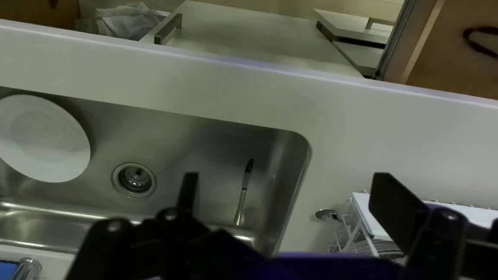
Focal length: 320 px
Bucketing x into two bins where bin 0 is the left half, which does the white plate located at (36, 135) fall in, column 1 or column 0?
column 0
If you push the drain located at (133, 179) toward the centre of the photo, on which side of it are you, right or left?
left
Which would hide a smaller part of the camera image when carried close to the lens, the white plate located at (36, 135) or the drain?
the drain
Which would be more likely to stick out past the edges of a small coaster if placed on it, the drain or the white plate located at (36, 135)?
the white plate
